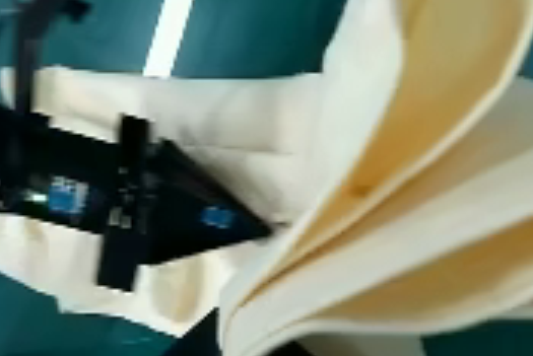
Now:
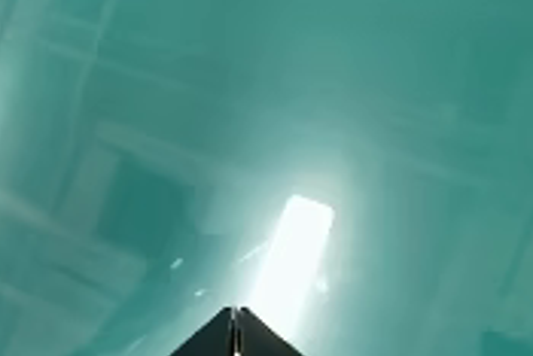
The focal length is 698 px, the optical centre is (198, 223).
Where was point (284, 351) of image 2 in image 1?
on the gripper
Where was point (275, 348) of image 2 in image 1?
on the gripper
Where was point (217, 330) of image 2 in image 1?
on the gripper
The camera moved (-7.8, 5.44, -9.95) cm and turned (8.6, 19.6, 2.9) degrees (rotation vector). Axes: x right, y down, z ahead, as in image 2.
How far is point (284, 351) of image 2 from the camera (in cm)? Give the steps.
In image 1: it moves with the camera, so can't triangulate
Depth by eye: about 13.8 cm
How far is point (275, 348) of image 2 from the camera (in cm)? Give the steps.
In image 1: it moves with the camera, so can't triangulate
Depth by eye: about 13.9 cm
